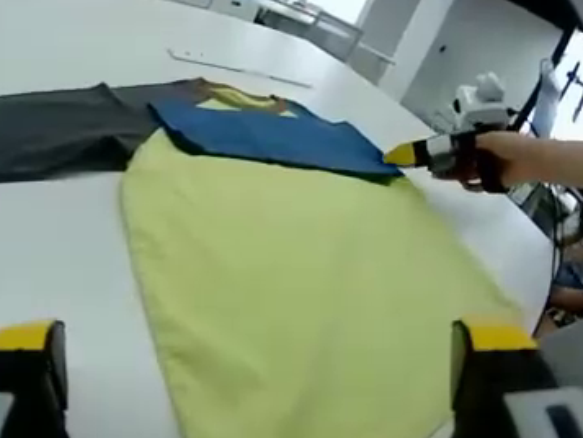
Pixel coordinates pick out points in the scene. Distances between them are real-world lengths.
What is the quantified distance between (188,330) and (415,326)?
0.558 ft

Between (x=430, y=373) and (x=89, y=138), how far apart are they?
307 millimetres

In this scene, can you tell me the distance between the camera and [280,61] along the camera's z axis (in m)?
0.720

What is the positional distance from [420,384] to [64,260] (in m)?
0.233

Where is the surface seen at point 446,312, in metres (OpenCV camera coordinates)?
(0.138, 0.085, 0.276)

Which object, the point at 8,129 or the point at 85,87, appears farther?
the point at 85,87

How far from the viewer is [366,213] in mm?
339

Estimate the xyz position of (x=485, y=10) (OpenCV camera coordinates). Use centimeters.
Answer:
(315.3, -307.4, 400.1)

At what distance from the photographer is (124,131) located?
0.851ft

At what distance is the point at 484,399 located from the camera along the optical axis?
2.87 inches

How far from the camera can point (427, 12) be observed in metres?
3.836

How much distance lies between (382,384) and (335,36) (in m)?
2.996

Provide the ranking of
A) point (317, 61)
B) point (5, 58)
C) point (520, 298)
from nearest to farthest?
point (5, 58) < point (520, 298) < point (317, 61)

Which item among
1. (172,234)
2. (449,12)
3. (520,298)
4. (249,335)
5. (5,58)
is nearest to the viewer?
(249,335)

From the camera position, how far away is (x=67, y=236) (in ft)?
0.553

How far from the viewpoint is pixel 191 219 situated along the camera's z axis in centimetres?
22.4

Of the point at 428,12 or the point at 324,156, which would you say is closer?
the point at 324,156

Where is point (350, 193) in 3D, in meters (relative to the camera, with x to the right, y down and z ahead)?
(0.062, -0.026, 0.356)

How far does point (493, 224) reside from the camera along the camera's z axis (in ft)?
1.745

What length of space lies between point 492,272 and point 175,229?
38.1 centimetres

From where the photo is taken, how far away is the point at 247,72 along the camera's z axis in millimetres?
553

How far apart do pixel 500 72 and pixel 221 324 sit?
5.457m
